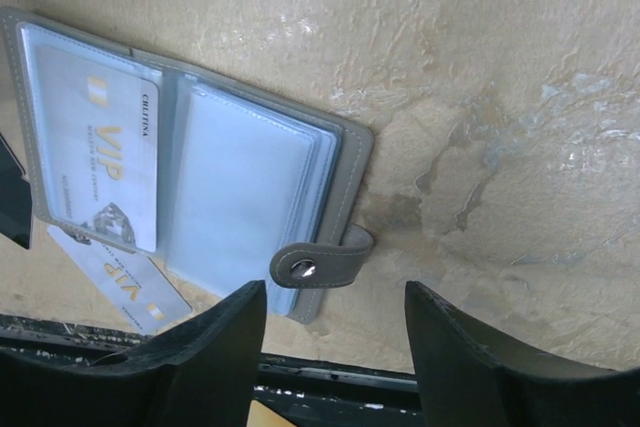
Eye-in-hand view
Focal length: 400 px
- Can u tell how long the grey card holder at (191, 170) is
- 17.3 centimetres.
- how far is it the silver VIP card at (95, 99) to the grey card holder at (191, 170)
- 4.9 centimetres.
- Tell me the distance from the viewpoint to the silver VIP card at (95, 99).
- 16.3 centimetres.
